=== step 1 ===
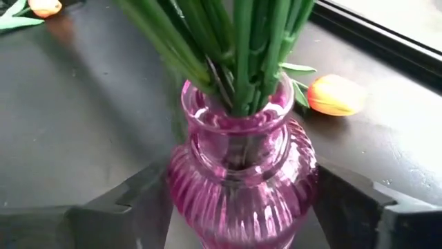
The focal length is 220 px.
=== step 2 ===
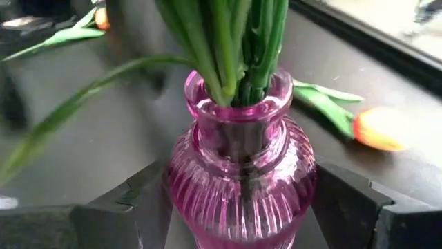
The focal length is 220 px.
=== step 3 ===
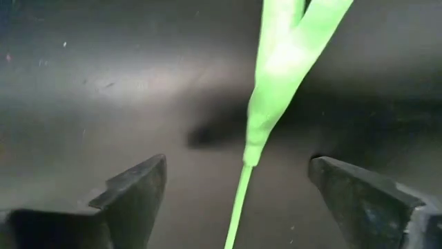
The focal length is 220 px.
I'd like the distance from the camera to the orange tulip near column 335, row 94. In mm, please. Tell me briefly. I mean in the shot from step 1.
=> About 190 millimeters.
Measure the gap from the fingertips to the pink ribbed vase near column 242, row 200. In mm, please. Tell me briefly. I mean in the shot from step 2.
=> roughly 32 millimeters
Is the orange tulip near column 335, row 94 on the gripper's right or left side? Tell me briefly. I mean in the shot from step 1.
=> Right!
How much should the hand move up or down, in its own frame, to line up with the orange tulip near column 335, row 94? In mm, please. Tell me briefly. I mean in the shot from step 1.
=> About 12 millimeters up.
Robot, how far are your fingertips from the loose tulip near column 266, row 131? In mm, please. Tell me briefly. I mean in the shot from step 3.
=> 18 millimeters from the fingertips.
